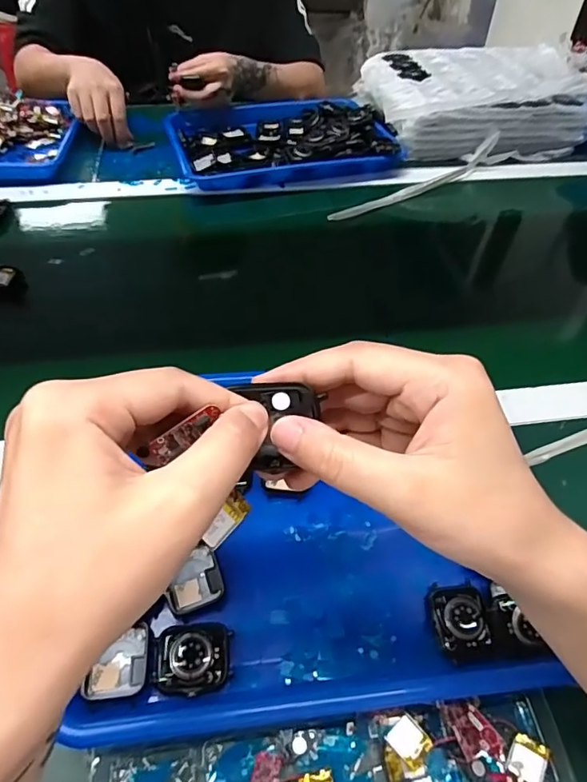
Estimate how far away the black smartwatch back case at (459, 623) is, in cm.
31.8
